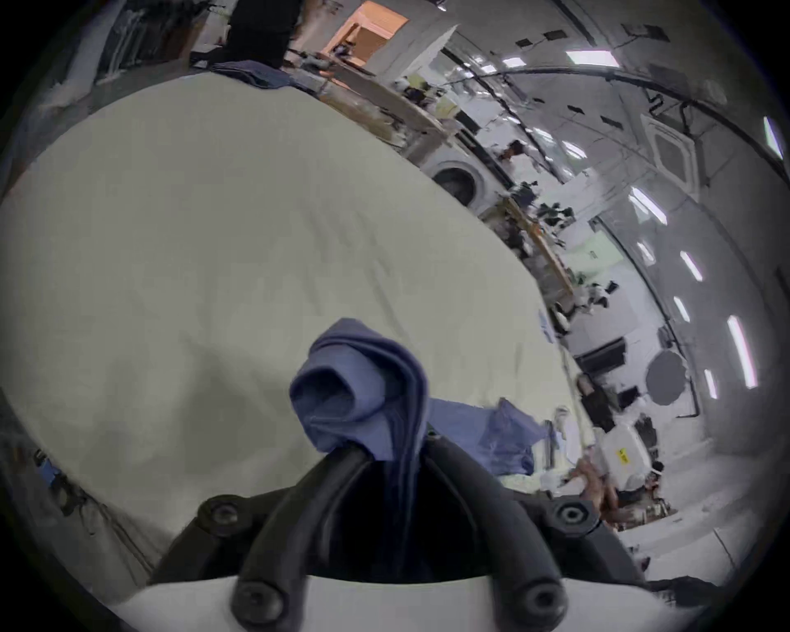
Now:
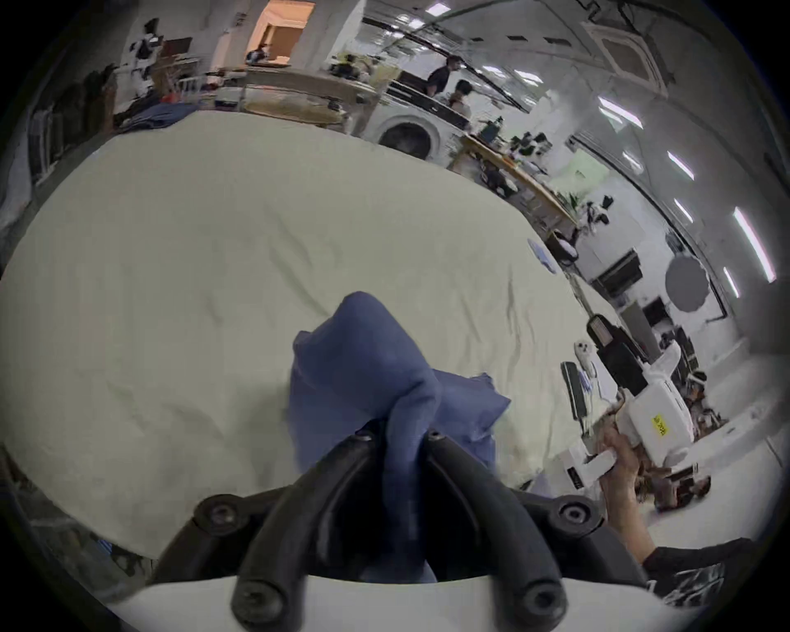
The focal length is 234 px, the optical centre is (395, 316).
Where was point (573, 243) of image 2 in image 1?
[569, 318]
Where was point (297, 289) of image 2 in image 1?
[369, 297]
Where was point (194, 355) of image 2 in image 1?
[272, 324]
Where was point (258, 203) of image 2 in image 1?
[343, 205]
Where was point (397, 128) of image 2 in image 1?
[451, 170]
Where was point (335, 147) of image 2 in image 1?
[403, 174]
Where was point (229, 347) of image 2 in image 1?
[307, 328]
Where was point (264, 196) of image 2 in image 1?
[348, 200]
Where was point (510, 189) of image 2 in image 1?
[525, 252]
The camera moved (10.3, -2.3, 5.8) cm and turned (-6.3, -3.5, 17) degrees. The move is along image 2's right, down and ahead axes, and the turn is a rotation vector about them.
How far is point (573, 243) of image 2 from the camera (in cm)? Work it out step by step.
In image 1: (569, 318)
Lens distortion: too large to triangulate
Estimated depth ≈ 335.9 cm
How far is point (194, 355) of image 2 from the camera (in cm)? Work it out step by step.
In image 1: (272, 324)
Lens distortion: too large to triangulate
Estimated depth ≈ 19.6 cm
